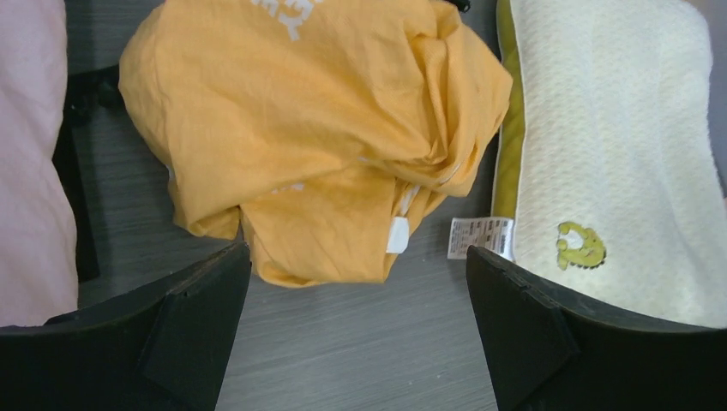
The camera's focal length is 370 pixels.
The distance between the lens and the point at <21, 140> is 223 mm.
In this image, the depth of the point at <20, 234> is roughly 203 mm.
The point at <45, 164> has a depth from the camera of 239 mm.
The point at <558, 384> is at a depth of 81 mm.
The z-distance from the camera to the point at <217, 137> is 327 mm.
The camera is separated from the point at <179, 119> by 319 mm.
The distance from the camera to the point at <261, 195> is 358 mm.
